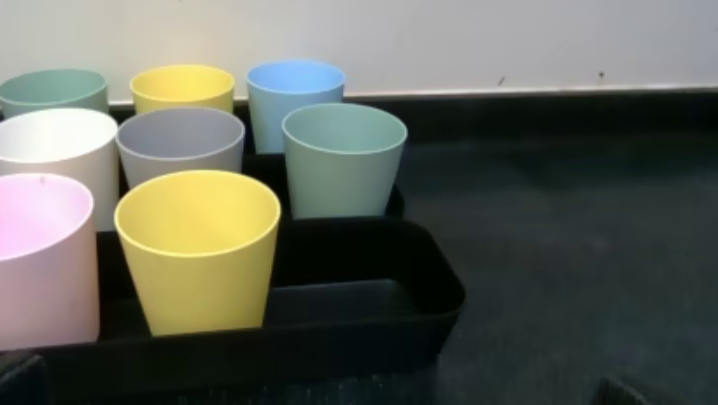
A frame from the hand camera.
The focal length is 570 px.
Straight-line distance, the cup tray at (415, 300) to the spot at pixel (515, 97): 11 inches.
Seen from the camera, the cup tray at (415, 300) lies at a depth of 14 inches.
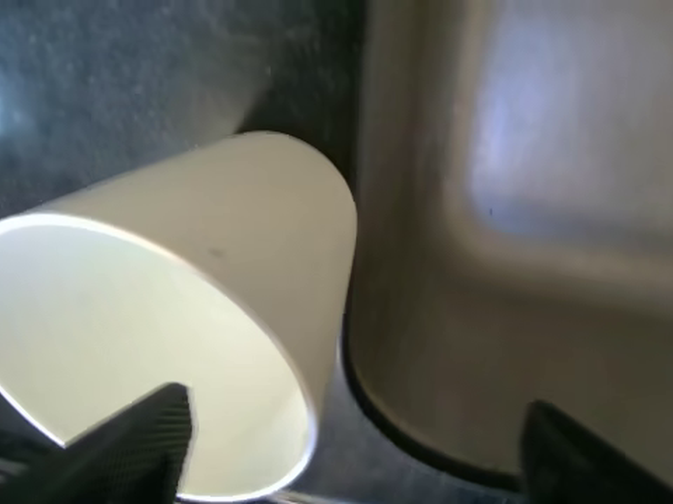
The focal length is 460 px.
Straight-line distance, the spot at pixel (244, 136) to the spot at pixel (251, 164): 1 inch.
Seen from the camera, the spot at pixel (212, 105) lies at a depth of 6 inches.
